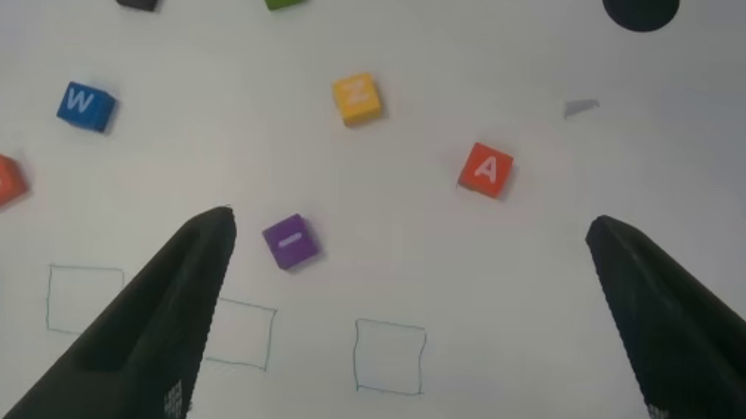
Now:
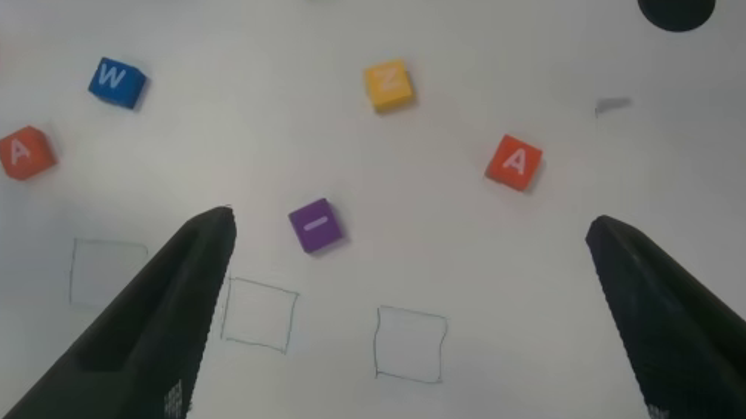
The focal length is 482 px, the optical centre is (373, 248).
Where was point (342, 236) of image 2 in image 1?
[318, 251]
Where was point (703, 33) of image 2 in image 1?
[671, 31]
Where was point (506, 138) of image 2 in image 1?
[477, 146]
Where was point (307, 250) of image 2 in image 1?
[282, 267]
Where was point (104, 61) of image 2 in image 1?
[72, 85]
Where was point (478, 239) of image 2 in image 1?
[454, 247]
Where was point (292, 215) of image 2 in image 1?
[266, 232]
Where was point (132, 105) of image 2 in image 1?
[102, 129]
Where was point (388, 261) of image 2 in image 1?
[364, 274]
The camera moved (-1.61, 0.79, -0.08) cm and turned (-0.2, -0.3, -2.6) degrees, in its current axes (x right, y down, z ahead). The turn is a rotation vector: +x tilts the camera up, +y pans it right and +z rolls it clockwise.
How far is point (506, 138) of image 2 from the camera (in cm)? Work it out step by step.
Match in image 1: (477, 146)
Lens distortion: small
Corrected for the turn = (477, 146) rotated by (0.2, 0.3, 2.6) degrees = (484, 149)
Parallax in x = 484 − 506 = -22 px
Pixels from centre = 484 − 373 = 111 px
Depth = (focal length × move right − pixels from centre × move ahead) ÷ parallax = (482 × (-1.61) − 111 × (-0.08)) ÷ (-22) = (-776.02 − (-8.88)) ÷ (-22) = -767.14 ÷ (-22) = 34.9 cm
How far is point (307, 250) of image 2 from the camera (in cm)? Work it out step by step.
Match in image 1: (282, 267)
Lens distortion: small
Corrected for the turn = (282, 267) rotated by (0.2, 0.3, 2.6) degrees = (284, 261)
Parallax in x = 284 − 307 = -23 px
Pixels from centre = 284 − 373 = -89 px
Depth = (focal length × move right − pixels from centre × move ahead) ÷ parallax = (482 × (-1.61) − (-89) × (-0.08)) ÷ (-23) = (-776.02 − 7.12) ÷ (-23) = -783.14 ÷ (-23) = 34.0 cm
